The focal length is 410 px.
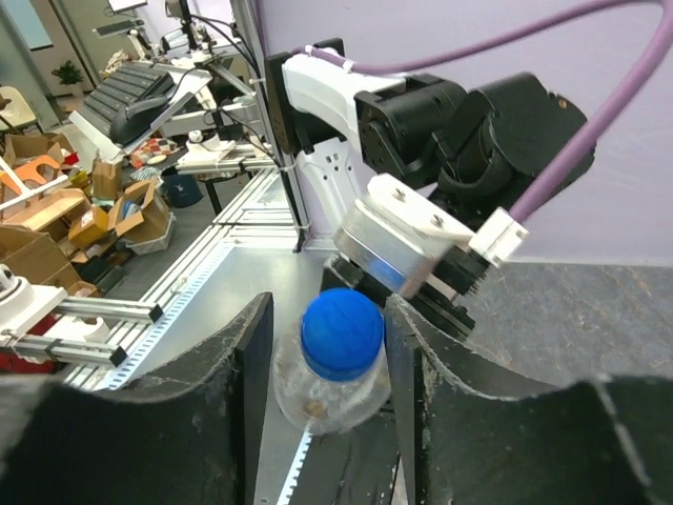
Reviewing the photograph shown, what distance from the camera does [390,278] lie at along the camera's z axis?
6.72 inches

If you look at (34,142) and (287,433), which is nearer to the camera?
(287,433)

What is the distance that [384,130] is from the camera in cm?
28.8

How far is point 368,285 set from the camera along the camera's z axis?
0.217 meters

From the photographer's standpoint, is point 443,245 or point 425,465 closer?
point 425,465

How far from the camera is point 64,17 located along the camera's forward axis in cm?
407.8

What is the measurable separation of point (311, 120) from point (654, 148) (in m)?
0.537

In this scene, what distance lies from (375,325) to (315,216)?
760mm

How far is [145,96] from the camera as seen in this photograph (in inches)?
25.92

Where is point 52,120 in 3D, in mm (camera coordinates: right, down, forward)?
(-3084, -1455, 4445)

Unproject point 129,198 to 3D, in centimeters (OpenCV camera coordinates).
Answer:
(-133.0, -36.1, 265.8)

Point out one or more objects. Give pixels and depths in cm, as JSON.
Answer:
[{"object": "blue cap", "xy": [342, 331], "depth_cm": 14.0}]

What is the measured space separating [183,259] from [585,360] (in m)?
0.819

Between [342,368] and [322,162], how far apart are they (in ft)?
1.319

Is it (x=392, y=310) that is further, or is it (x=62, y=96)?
(x=62, y=96)

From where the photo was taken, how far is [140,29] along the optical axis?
12.061 feet

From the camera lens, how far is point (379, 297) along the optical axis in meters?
0.216

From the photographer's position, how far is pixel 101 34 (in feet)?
12.283
